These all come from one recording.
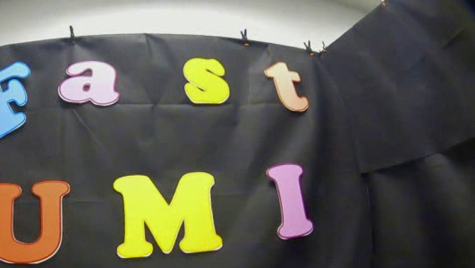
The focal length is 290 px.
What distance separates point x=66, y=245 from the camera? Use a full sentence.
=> From the viewpoint of this photo, point x=66, y=245 is 68 cm away.
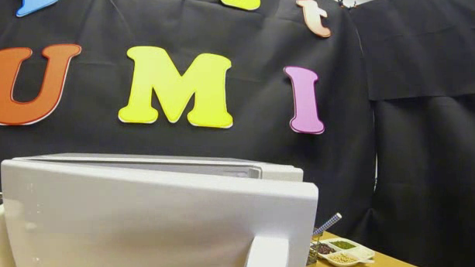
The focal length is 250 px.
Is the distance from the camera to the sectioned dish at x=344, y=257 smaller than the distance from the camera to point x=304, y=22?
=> yes
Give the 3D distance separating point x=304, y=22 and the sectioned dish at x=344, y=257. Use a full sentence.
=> In the real scene, point x=304, y=22 and the sectioned dish at x=344, y=257 are separated by 112 cm, point to point.
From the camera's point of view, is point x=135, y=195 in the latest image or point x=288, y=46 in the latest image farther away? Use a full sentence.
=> For point x=288, y=46 in the latest image versus point x=135, y=195 in the latest image, the deeper object is point x=288, y=46 in the latest image.
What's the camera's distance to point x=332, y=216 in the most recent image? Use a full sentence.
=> Point x=332, y=216 in the most recent image has a depth from the camera of 95 cm.
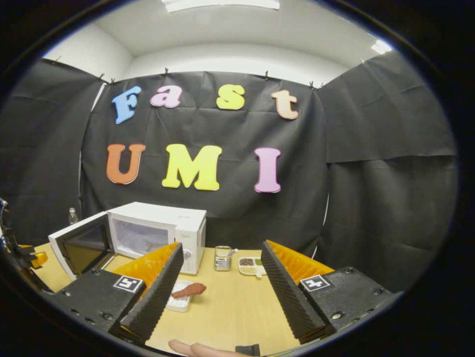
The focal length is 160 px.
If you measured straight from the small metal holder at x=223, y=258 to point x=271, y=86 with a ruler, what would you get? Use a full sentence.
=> The small metal holder at x=223, y=258 and point x=271, y=86 are 136 cm apart.
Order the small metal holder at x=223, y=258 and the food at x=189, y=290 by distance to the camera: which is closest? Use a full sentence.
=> Between the small metal holder at x=223, y=258 and the food at x=189, y=290, the lens is nearest to the food.
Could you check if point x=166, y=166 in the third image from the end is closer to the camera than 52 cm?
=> no
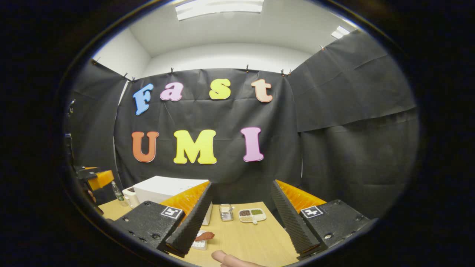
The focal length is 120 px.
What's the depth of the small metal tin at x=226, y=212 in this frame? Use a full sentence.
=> The camera is separated from the small metal tin at x=226, y=212 by 57 cm.
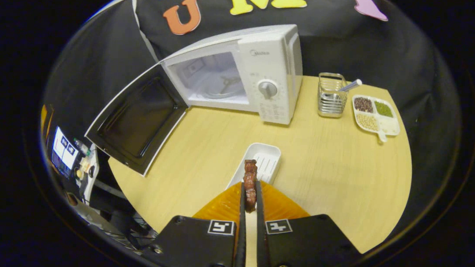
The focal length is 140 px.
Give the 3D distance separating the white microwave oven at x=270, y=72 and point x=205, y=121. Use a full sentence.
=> The Euclidean distance from the white microwave oven at x=270, y=72 to point x=205, y=121 measures 29 cm.
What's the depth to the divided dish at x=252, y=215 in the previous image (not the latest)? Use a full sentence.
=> The depth of the divided dish at x=252, y=215 in the previous image (not the latest) is 57 cm.
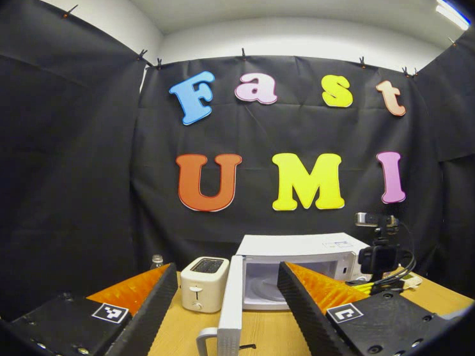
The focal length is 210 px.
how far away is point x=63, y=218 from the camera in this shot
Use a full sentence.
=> The z-distance from the camera to point x=63, y=218 is 59 cm.
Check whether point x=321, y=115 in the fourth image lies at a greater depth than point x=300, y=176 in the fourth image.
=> no
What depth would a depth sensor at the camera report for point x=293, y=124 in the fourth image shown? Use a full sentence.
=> The camera is separated from point x=293, y=124 in the fourth image shown by 106 cm.
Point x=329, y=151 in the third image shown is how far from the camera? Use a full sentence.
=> Point x=329, y=151 in the third image shown appears at a camera distance of 102 cm.
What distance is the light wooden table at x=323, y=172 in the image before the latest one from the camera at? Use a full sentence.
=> The light wooden table at x=323, y=172 in the image before the latest one lies at roughly 24 cm from the camera.
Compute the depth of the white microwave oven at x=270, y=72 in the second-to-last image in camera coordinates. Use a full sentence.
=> The camera's distance to the white microwave oven at x=270, y=72 in the second-to-last image comes out to 23 cm.
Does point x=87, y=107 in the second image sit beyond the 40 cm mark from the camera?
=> yes
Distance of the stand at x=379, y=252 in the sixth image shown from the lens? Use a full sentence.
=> The camera sees the stand at x=379, y=252 in the sixth image shown at a depth of 24 cm.
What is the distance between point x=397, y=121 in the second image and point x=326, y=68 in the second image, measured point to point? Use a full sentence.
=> Point x=326, y=68 in the second image lies at a distance from point x=397, y=121 in the second image of about 44 cm.
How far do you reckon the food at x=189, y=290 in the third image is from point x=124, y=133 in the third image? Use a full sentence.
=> The estimated distance from point x=124, y=133 in the third image to the food at x=189, y=290 in the third image is 112 cm.
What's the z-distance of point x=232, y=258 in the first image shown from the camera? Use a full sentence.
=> Point x=232, y=258 in the first image shown appears at a camera distance of 90 cm.
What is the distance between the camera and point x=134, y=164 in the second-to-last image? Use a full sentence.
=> Point x=134, y=164 in the second-to-last image lies at roughly 33 cm from the camera.
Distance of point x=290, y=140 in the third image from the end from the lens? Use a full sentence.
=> From where the picture was taken, point x=290, y=140 in the third image from the end is about 103 cm away.
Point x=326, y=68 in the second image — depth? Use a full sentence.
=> Point x=326, y=68 in the second image appears at a camera distance of 105 cm.
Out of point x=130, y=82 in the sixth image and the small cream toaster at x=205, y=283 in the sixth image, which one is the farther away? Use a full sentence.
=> For point x=130, y=82 in the sixth image versus the small cream toaster at x=205, y=283 in the sixth image, the deeper object is point x=130, y=82 in the sixth image.
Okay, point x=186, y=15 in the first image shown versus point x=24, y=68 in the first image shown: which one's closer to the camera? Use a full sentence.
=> Out of point x=186, y=15 in the first image shown and point x=24, y=68 in the first image shown, closest to the camera is point x=24, y=68 in the first image shown.
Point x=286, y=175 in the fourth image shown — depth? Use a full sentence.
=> Point x=286, y=175 in the fourth image shown sits 98 cm from the camera.
